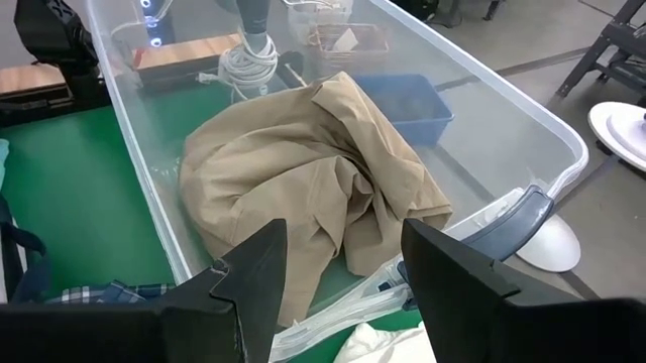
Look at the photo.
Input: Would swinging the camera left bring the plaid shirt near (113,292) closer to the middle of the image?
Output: Yes.
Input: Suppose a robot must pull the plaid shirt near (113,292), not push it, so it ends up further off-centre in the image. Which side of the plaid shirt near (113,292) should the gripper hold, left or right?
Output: Left.
